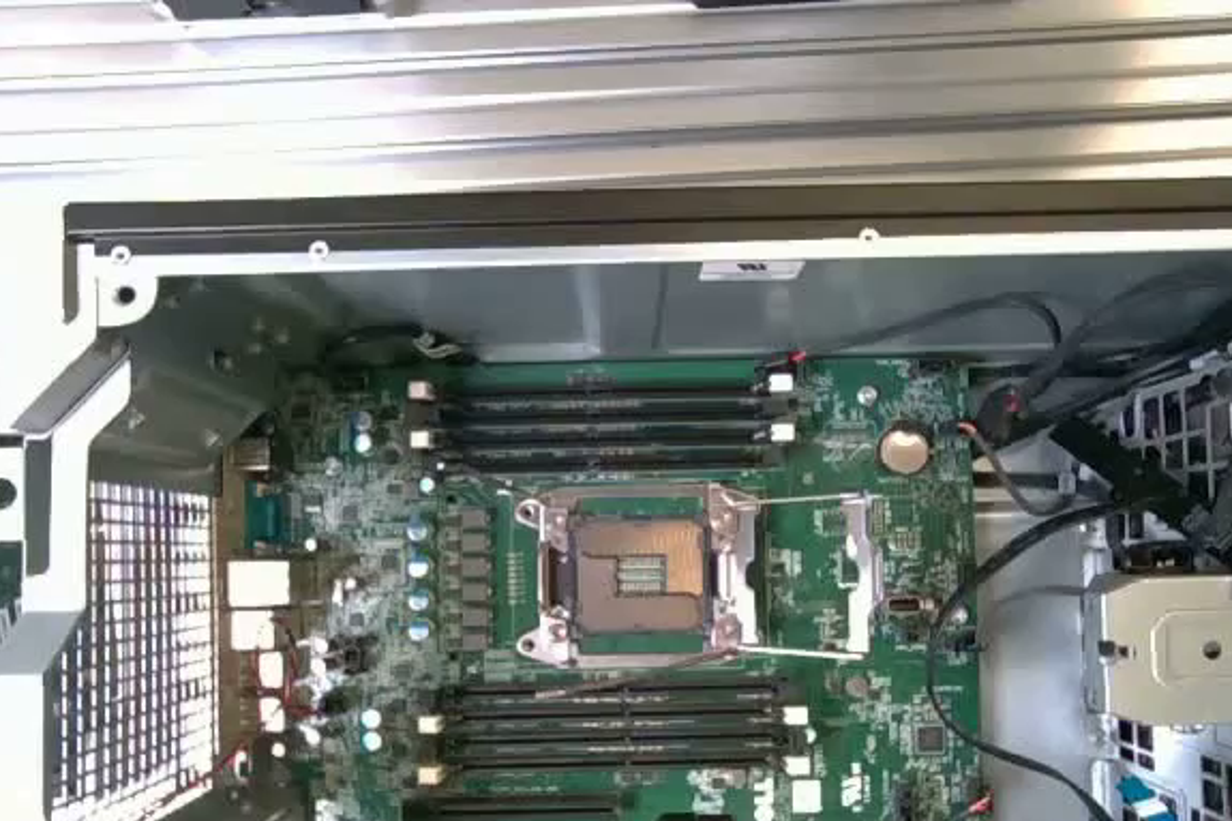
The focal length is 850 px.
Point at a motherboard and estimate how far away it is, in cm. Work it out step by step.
Pixel: (598, 599)
Edges: (287, 681), (927, 623)
Size in pixels = √((927 - 287)² + (681 - 623)²) = 643 px
Physical size ≈ 27.1 cm
Distance = focal length × physical size / size in pixels = 850 × 27.1 / 643 = 35.8 cm
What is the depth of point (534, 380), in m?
0.361
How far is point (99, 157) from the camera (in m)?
0.382
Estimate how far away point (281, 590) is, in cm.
32.9
